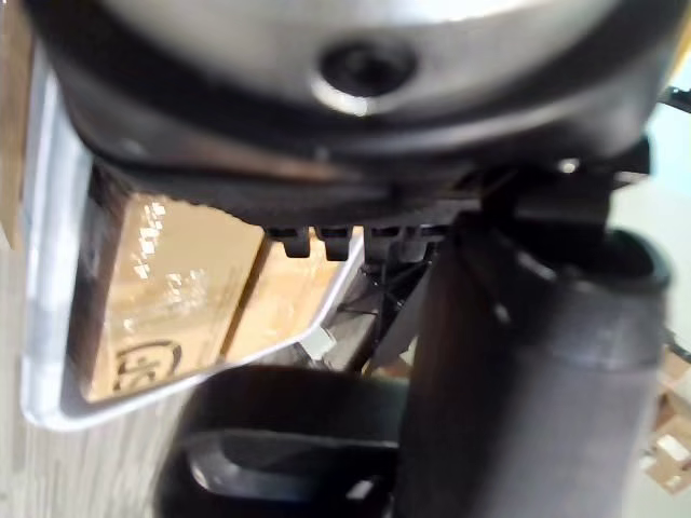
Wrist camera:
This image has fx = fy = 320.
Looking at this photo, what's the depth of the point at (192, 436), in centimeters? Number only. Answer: 7.3
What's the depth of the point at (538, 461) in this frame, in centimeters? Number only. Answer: 4.9
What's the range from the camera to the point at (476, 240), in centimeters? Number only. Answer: 5.3
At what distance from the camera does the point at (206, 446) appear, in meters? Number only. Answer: 0.074
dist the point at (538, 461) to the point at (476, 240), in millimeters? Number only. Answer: 35
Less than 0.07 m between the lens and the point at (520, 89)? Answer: yes
